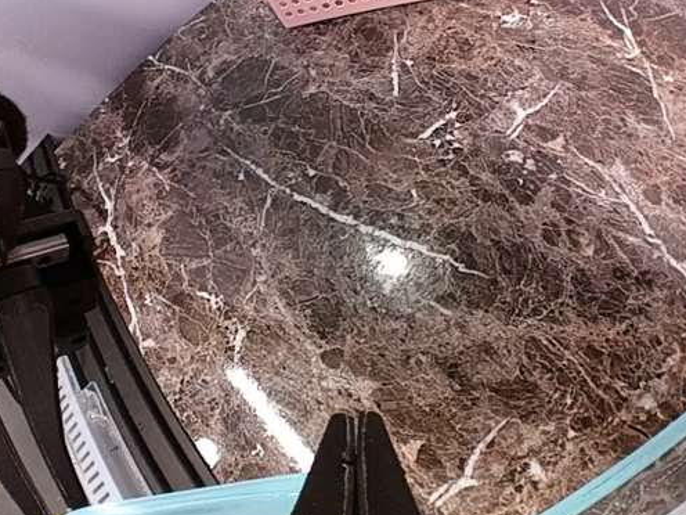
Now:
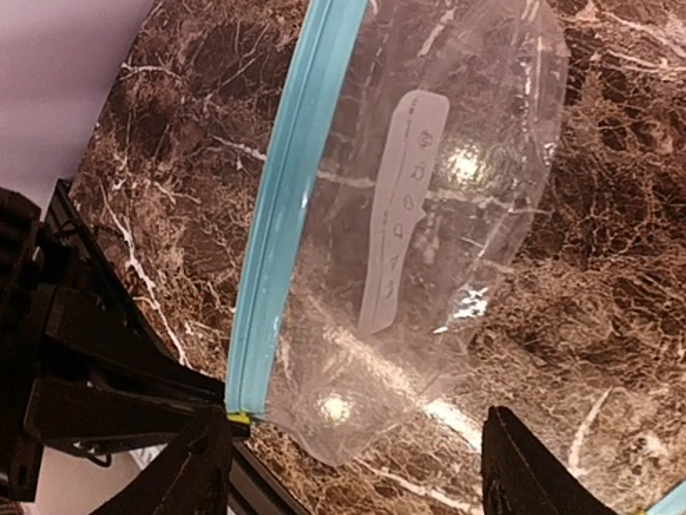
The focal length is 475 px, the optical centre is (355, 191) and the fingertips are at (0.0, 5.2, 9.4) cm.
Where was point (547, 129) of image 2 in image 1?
[502, 217]
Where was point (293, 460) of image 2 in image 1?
[218, 433]
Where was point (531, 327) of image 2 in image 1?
[456, 359]
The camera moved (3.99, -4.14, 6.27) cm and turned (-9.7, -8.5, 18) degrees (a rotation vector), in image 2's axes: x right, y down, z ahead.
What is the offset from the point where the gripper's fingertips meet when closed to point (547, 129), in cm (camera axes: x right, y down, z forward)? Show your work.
Match in image 1: (502, 217)
Lens distortion: small
With the camera's turn undone = (502, 217) rotated by (9.7, 8.5, -18) degrees = (573, 75)
Shift in y = 75 - 129 = -54 px
Pixels from centre = 75 - 191 = -116 px
Depth = (focal length * move down - pixels from centre * move ahead) / shift = (475 * (-4.14) - (-116) * 6.27) / (-54) = (-1966.5 - (-727.32)) / (-54) = -1239.18 / (-54) = 22.9 cm
Right of the camera ≈ 9.9 cm
Down from the camera ≈ -3.2 cm
From the fingertips = (right, down, depth) - fingertips = (9.9, -3.2, 22.9) - (0.0, 5.2, 9.4) = (9.9, -8.4, 13.5) cm
If I closed now, would that point be between the fingertips? no
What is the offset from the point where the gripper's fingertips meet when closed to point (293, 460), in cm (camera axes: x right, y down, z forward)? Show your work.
Match in image 1: (218, 433)
Lens distortion: large, but it mostly cancels out here
With the camera's turn undone = (218, 433) rotated by (9.7, 8.5, -18) degrees = (359, 353)
Shift in y = 353 - 460 = -107 px
Pixels from centre = 353 - 191 = 162 px
Depth = (focal length * move down - pixels from centre * move ahead) / shift = (475 * (-4.14) - 162 * 6.27) / (-107) = (-1966.5 - 1015.74) / (-107) = -2982.24 / (-107) = 27.9 cm
Right of the camera ≈ -4.1 cm
Down from the camera ≈ 17.8 cm
From the fingertips = (right, down, depth) - fingertips = (-4.1, 17.8, 27.9) - (0.0, 5.2, 9.4) = (-4.1, 12.6, 18.5) cm
If I closed now, would that point be between the fingertips? no
